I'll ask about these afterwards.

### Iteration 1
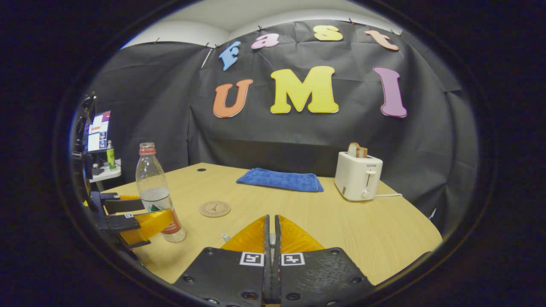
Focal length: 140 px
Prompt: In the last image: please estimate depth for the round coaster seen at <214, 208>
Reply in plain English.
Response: About 34.1 cm.

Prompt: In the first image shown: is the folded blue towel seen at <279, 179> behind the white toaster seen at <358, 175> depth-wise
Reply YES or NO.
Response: YES


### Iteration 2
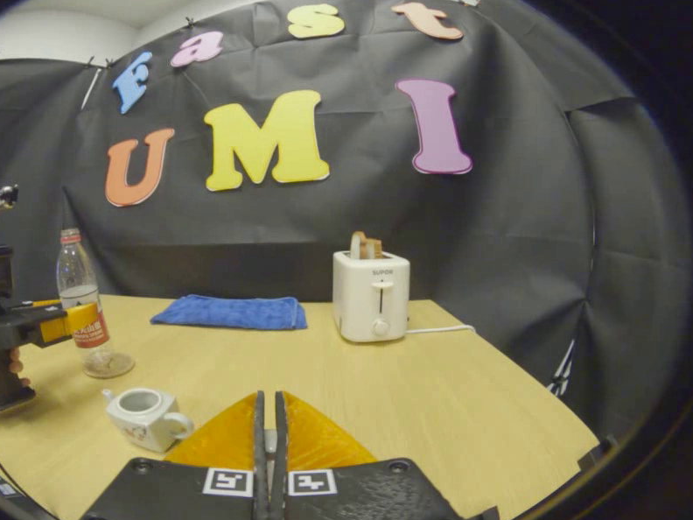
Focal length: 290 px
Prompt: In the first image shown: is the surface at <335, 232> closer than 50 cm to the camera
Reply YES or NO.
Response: YES

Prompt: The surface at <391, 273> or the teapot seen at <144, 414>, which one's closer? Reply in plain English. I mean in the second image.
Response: That's the teapot seen at <144, 414>.

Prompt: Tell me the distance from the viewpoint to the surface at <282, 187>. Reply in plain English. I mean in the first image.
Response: Its depth is about 52.7 cm.

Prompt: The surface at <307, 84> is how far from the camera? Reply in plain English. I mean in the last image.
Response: The depth is 64.8 cm.

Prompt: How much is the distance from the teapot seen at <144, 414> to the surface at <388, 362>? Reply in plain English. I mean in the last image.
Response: It's about 35.6 cm.

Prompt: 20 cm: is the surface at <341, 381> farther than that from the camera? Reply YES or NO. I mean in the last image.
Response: YES

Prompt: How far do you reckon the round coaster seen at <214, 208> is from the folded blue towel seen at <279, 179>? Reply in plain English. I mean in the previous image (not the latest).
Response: roughly 31.7 cm

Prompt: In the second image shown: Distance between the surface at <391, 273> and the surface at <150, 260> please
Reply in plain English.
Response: Just about 73.4 cm.

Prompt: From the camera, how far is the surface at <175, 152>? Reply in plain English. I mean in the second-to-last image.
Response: Looks like 89.7 cm.

